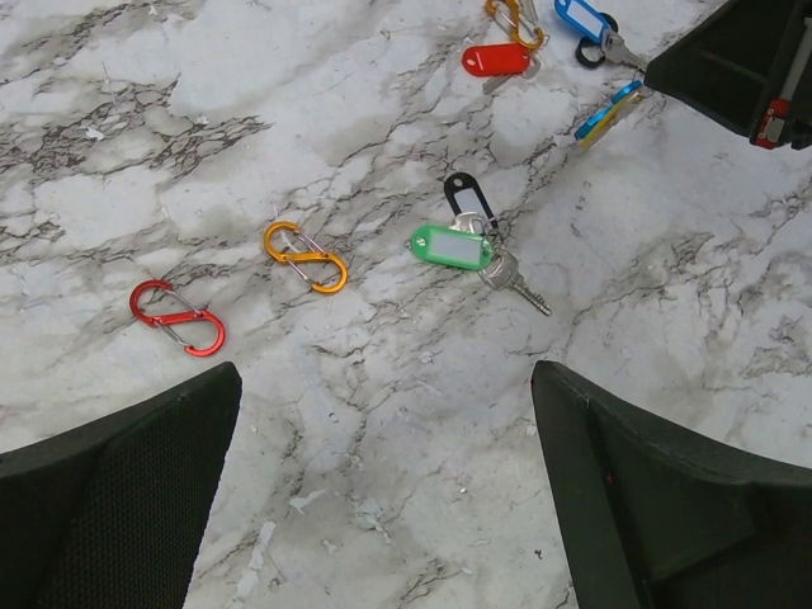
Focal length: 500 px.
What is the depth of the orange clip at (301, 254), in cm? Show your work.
True size ≈ 5.2 cm
Edges: (267, 228), (343, 286)
Size in pixels = √((343 − 267)² + (286 − 228)²) = 96 px
Depth = focal length × true size ÷ size in pixels = 500 × 5.2 ÷ 96 = 27.1 cm
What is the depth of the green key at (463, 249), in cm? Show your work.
True size ≈ 4.9 cm
Edges: (411, 239), (492, 255)
Size in pixels = √((492 − 411)² + (255 − 239)²) = 83 px
Depth = focal length × true size ÷ size in pixels = 500 × 4.9 ÷ 83 = 29.5 cm
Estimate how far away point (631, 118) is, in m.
0.355
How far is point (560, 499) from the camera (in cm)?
12.5
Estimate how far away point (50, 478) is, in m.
0.069
